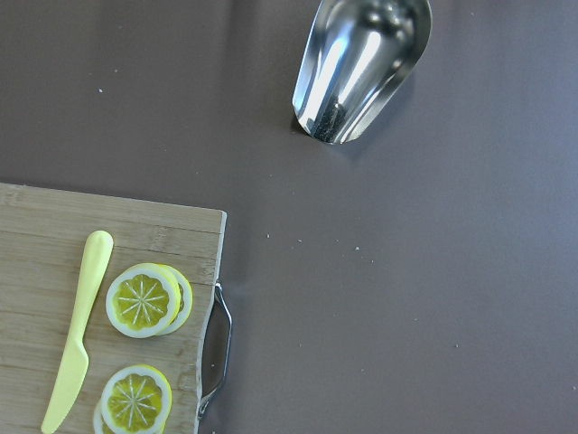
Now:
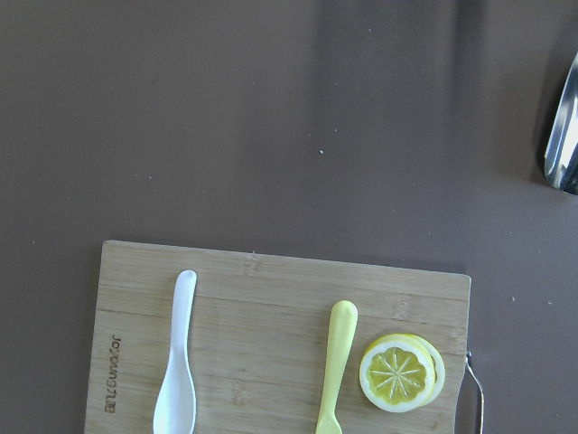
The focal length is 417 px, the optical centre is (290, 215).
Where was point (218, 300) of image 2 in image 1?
out of view
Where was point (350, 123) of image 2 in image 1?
[130, 65]
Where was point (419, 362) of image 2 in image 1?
[163, 288]
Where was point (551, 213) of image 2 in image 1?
[305, 159]
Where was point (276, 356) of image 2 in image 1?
[31, 286]
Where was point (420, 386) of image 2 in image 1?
[163, 312]
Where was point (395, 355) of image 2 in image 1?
[141, 282]
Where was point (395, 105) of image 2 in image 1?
[173, 51]
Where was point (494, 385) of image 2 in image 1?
[245, 317]
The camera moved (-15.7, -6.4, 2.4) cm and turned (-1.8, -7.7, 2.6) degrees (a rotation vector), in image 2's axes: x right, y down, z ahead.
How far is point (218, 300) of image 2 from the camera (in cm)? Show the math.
In image 1: out of view, so can't triangulate
Depth by eye ≈ 37.0 cm
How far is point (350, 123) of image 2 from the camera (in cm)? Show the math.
In image 1: (130, 65)
Lens distortion: small
Corrected for the turn = (130, 65) rotated by (1.8, 7.7, -2.6) degrees = (183, 63)
Disparity in x = 183 − 350 = -167 px
Pixels from centre = 183 − 290 = -107 px
Depth = (focal length × move right − pixels from centre × move ahead) ÷ disparity = (417 × (-15.7) − (-107) × 2.4) ÷ (-167) = (-6546.9 − (-256.8)) ÷ (-167) = -6290.1 ÷ (-167) = 37.7 cm
